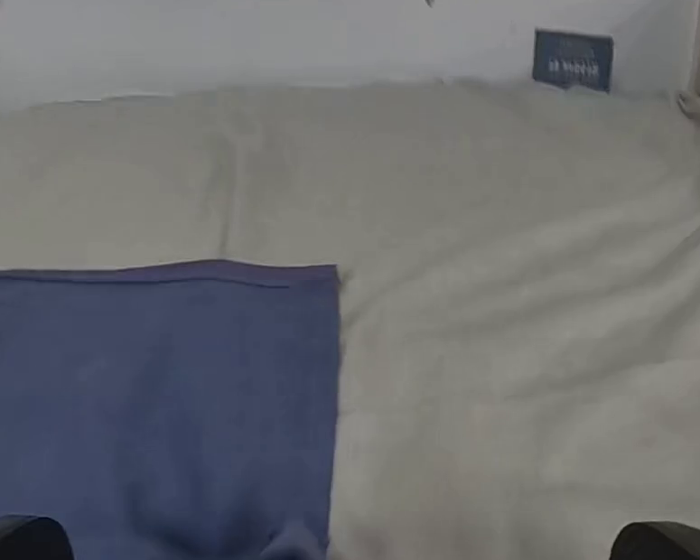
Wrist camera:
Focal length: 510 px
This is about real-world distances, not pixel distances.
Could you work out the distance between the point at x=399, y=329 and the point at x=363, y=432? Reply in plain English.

That's roughly 82 millimeters.

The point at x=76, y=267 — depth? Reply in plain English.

Looks like 383 millimeters.

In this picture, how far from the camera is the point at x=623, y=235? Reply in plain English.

I'd estimate 398 millimeters.

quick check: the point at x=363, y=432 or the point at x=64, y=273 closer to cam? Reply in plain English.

The point at x=363, y=432 is the nearer one.

